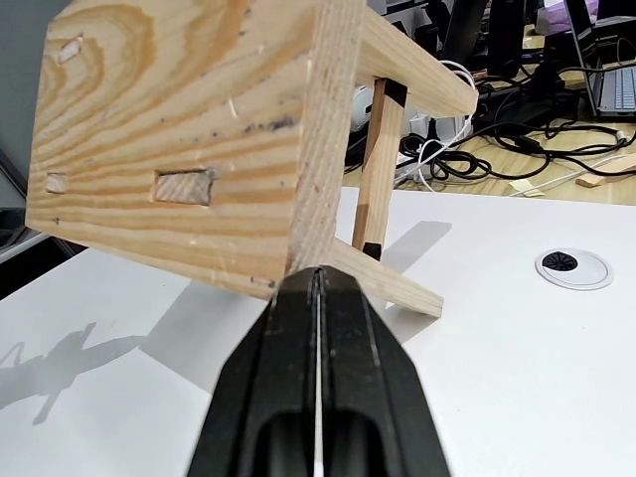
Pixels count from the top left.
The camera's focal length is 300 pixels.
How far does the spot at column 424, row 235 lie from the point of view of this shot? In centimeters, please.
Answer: about 35.7 centimeters
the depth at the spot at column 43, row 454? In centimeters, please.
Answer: about 25.8 centimeters
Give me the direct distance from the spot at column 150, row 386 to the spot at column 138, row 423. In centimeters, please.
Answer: about 3.5 centimeters
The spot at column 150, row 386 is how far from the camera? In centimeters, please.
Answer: about 28.6 centimeters
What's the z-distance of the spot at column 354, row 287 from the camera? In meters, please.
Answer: about 0.079 meters
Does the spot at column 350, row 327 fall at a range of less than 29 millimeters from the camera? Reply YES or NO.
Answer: NO
